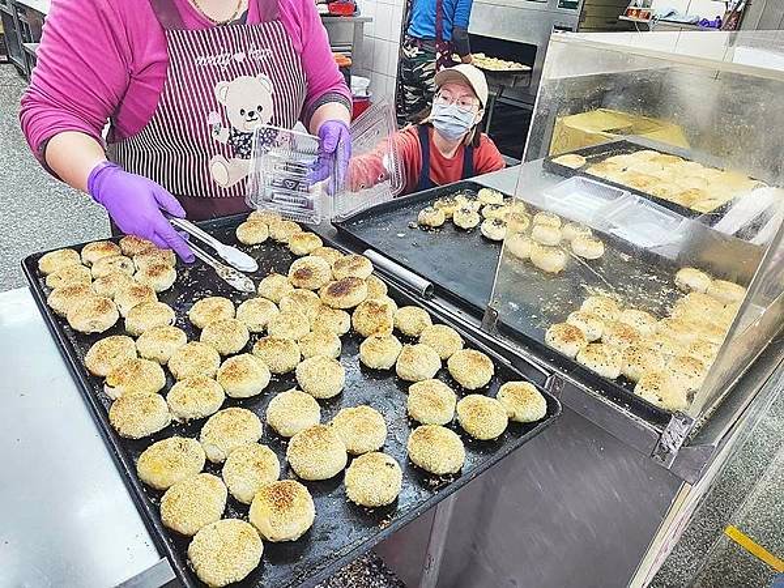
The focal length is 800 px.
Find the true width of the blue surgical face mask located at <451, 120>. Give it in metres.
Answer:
about 0.145 m
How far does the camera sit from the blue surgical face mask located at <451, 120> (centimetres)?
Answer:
about 264.9 cm
